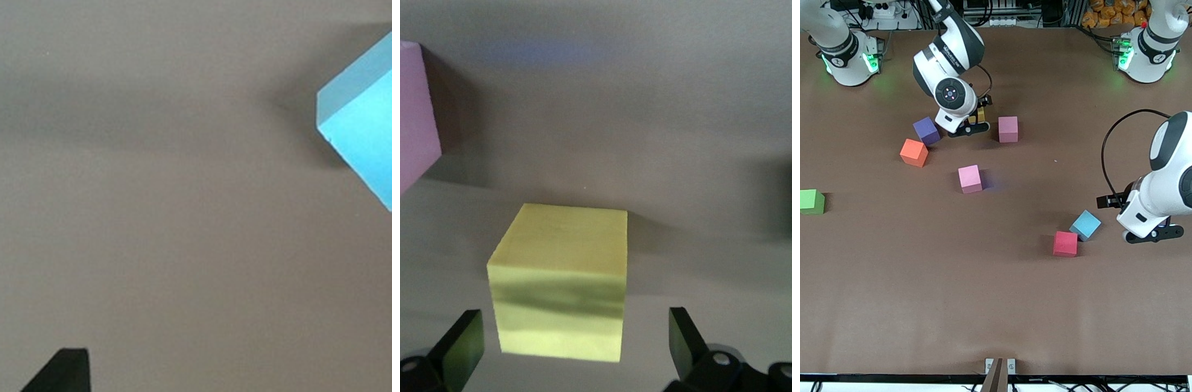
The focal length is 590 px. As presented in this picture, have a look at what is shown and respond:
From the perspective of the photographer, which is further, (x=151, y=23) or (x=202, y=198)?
(x=202, y=198)

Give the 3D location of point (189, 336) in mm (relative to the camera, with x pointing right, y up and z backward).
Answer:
(-3, -96, -417)

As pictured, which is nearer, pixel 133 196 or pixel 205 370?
pixel 133 196

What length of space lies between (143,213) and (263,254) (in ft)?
0.260

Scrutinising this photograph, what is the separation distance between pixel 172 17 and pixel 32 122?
10.6 centimetres

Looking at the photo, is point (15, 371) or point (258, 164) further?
point (15, 371)

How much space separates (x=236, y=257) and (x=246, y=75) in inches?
4.73

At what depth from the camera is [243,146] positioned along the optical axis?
0.345m

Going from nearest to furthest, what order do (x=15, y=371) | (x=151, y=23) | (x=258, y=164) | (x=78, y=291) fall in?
(x=151, y=23) < (x=258, y=164) < (x=78, y=291) < (x=15, y=371)

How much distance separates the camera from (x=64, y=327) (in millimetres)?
432

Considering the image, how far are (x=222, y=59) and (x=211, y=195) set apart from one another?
8.4 cm

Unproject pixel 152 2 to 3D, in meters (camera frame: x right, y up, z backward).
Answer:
(-0.023, 0.103, -0.317)

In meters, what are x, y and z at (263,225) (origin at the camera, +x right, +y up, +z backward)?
(0.042, -0.018, -0.367)

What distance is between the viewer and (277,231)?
0.367 meters

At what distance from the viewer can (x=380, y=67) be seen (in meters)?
0.267

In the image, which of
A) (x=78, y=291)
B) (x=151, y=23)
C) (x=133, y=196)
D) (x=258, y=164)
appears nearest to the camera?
(x=151, y=23)

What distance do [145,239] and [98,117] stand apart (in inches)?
3.28

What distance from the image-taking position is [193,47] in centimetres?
32.4

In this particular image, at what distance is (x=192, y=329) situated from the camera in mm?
413

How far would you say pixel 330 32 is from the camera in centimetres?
30.5

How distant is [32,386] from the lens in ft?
0.455

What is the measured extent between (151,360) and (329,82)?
0.236 meters

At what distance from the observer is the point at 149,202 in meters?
0.374
